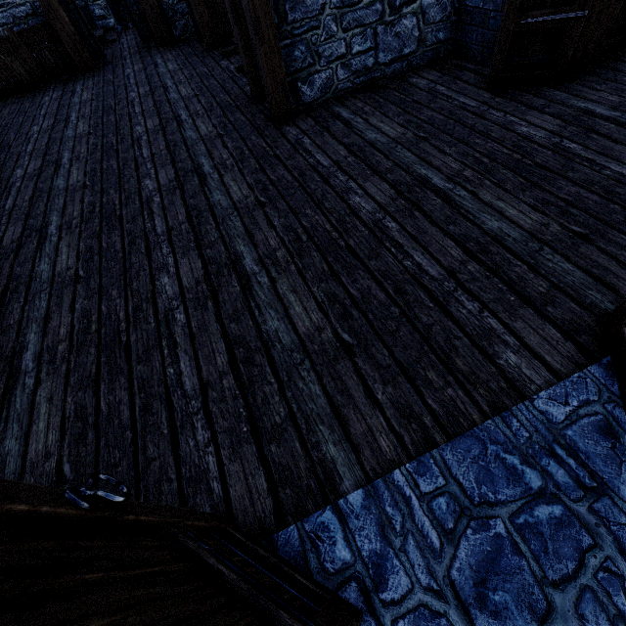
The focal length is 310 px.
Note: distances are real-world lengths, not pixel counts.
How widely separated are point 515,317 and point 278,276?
5.87 feet

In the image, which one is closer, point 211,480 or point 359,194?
point 211,480

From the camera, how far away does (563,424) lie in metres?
1.67

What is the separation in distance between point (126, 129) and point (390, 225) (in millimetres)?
5167

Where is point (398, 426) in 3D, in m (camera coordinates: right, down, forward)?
(0.50, 0.66, 1.81)

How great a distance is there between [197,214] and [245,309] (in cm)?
158

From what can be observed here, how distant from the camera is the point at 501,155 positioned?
314cm

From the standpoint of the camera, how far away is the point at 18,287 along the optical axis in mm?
3232

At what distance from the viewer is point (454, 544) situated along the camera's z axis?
146cm

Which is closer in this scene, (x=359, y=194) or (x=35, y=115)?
(x=359, y=194)

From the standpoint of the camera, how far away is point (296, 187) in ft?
11.2

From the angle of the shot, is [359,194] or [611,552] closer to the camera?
[611,552]

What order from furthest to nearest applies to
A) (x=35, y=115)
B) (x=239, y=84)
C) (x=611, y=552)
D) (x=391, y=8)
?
(x=35, y=115) → (x=239, y=84) → (x=391, y=8) → (x=611, y=552)

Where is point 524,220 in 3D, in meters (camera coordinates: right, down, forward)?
(1.74, -0.76, 2.58)

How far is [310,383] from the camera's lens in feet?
6.75

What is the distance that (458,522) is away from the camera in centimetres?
150

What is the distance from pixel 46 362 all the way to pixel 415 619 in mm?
3030

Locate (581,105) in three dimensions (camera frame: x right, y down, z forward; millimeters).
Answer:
(2932, -2270, 3418)

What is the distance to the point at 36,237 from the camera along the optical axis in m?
3.76

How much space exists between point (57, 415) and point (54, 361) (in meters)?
0.53

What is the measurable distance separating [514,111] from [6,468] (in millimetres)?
5681

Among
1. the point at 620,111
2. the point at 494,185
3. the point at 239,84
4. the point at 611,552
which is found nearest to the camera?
the point at 611,552

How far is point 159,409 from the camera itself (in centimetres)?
214
